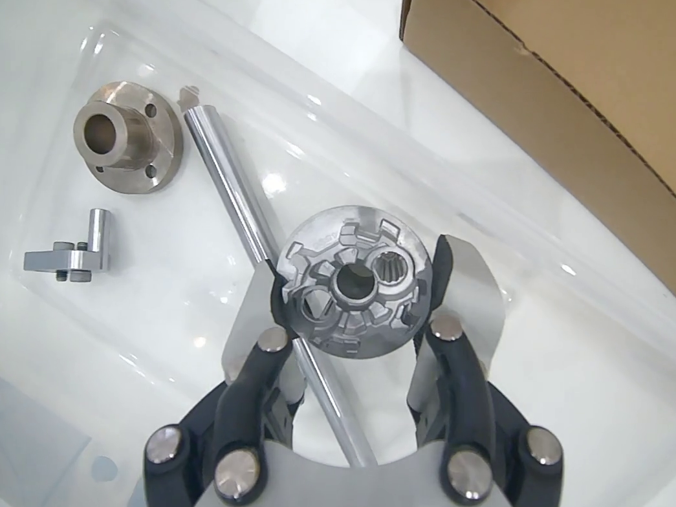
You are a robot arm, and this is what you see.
How wide does the round flange at (x=126, y=132) measure in cm? Return JSON. -> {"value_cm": 5}
